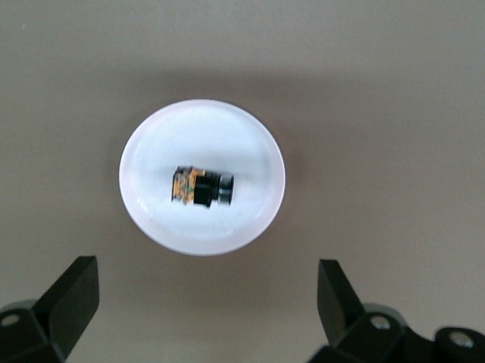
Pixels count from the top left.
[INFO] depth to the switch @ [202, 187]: 40.6 cm
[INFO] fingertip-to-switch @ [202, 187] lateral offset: left: 2.4 cm
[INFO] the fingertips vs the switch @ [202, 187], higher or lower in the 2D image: lower
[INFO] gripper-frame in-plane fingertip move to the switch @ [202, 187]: left: 2.4 cm and down: 2.8 cm
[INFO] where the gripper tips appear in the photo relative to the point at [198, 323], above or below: above
